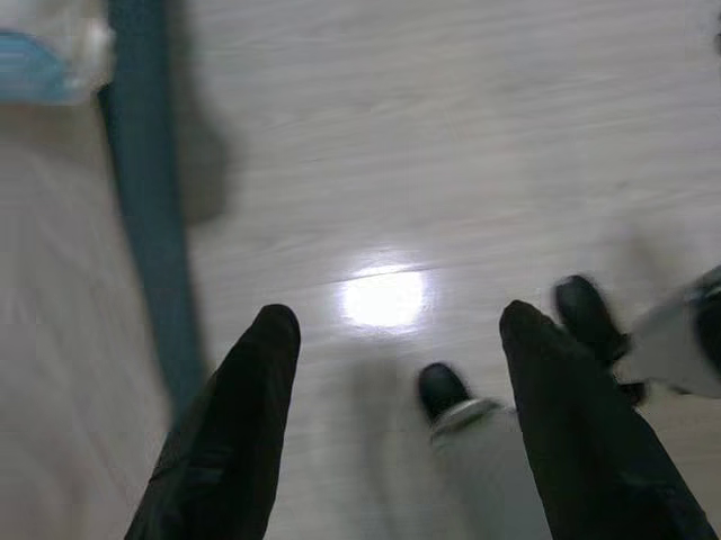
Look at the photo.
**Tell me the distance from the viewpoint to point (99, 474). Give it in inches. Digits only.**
12

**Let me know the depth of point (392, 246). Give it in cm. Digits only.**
65

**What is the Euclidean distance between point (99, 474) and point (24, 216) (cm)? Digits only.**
17

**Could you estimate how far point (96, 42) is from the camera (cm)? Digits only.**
29

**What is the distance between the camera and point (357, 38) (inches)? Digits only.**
31

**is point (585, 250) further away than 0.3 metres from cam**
yes

